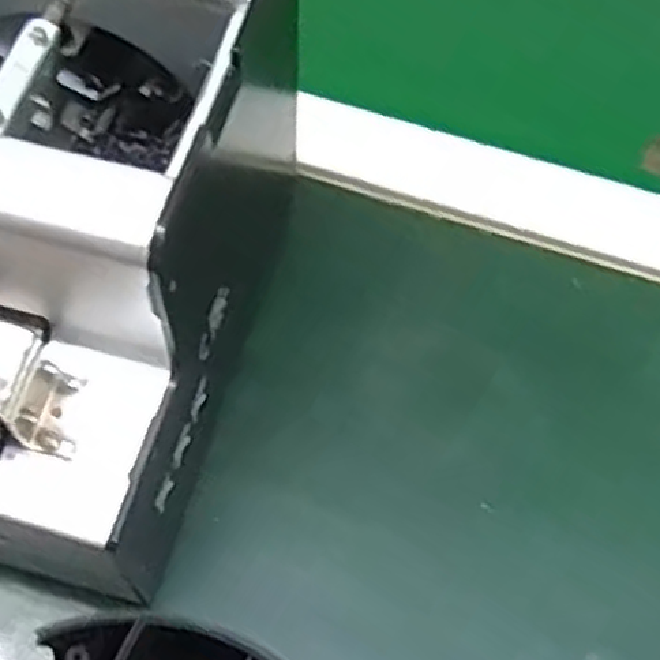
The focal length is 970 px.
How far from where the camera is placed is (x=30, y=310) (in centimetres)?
28.9

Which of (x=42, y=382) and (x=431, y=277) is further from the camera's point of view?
(x=431, y=277)

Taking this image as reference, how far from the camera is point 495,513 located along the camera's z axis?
0.356 metres

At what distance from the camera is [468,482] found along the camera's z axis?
36.1 centimetres

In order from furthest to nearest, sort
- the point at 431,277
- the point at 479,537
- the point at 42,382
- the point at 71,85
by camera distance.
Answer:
the point at 431,277, the point at 479,537, the point at 71,85, the point at 42,382

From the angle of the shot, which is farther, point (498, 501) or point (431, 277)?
point (431, 277)

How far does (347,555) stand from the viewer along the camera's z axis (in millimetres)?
344

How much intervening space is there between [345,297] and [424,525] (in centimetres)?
9.3

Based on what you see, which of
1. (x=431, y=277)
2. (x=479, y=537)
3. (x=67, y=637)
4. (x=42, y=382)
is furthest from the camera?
(x=431, y=277)

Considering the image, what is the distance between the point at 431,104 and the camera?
0.548 m

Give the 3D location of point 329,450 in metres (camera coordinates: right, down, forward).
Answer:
(0.000, 0.045, 0.360)

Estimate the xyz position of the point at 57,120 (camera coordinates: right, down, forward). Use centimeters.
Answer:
(-9.3, -7.2, 32.6)

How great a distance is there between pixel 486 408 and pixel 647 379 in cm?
6.5

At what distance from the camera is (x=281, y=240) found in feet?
1.258

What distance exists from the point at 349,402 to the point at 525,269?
3.73 inches

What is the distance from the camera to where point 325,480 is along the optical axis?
13.98 inches

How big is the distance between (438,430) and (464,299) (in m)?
0.057

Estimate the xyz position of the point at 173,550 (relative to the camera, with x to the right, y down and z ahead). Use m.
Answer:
(-0.055, 0.077, 0.337)

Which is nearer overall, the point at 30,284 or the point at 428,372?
the point at 30,284

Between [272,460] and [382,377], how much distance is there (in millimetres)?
55

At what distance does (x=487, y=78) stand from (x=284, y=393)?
26.3 centimetres

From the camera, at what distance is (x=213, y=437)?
0.353 m

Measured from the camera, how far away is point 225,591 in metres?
0.329
